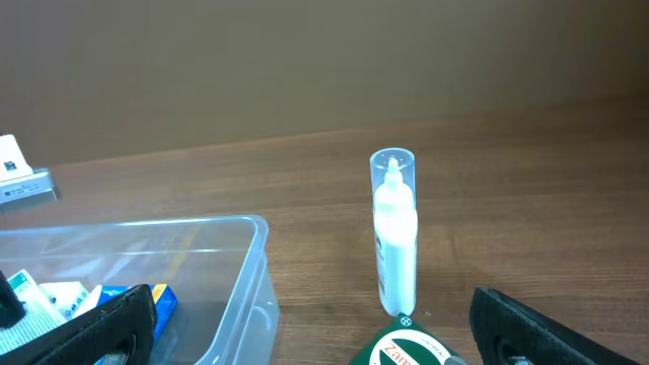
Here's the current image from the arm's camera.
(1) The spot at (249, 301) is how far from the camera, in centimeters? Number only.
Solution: 21.0
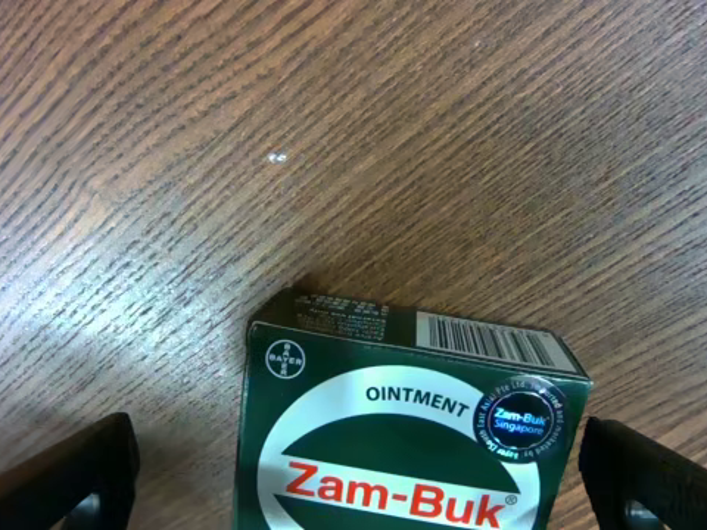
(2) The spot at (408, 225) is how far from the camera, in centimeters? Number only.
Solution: 10.9
